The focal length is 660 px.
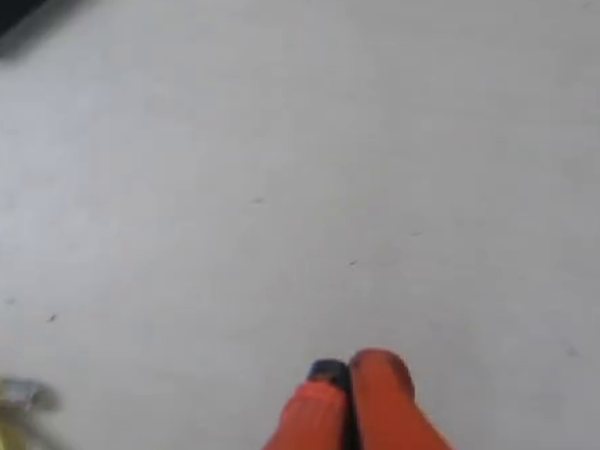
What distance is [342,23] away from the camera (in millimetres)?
311

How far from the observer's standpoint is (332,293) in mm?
287

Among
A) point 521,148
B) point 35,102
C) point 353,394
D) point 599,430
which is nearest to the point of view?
point 353,394

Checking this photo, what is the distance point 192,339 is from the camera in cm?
29.8

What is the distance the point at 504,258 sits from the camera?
0.897 ft

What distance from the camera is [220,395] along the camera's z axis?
29.1 centimetres

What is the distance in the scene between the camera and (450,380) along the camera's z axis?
270 mm

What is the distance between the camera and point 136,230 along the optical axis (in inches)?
12.31

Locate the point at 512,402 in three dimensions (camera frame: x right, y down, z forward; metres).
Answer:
(0.086, 0.072, 0.263)

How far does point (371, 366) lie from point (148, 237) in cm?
21.5

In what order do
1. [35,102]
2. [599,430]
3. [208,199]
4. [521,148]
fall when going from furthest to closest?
[35,102]
[208,199]
[521,148]
[599,430]

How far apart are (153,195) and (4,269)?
3.10 inches

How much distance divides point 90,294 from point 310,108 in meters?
0.133

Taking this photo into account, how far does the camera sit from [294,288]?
0.955ft

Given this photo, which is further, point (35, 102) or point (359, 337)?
point (35, 102)

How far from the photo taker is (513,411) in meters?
0.263

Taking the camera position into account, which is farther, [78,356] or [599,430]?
[78,356]

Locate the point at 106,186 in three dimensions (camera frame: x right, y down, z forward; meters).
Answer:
(-0.091, -0.018, 0.320)

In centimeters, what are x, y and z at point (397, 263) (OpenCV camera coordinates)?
(4.2, 1.7, 28.3)

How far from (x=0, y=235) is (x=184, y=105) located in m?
0.107

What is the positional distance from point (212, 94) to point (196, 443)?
0.521ft

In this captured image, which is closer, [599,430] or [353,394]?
[353,394]

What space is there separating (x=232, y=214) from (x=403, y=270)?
0.269 ft
